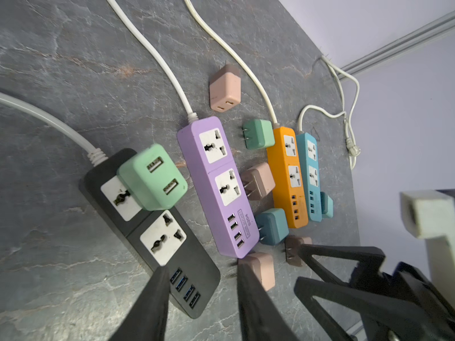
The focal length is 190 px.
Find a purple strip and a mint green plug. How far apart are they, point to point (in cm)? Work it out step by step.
Purple strip: at (215, 189), depth ≈ 21.8 cm
Mint green plug: at (152, 177), depth ≈ 12.8 cm
Gap in the image plane ≈ 5.2 cm
Depth gap = 21.8 - 12.8 = 9.0 cm
Straight-line distance = sqrt(gap in the image plane^2 + depth gap^2) = sqrt(5.2^2 + 9.0^2) = 10.4 cm
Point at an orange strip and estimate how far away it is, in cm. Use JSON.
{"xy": [286, 177], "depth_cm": 31.0}
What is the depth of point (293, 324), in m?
0.311
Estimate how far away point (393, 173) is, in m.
0.567
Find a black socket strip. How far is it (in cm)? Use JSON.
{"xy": [200, 259], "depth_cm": 19.2}
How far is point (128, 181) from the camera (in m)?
0.142
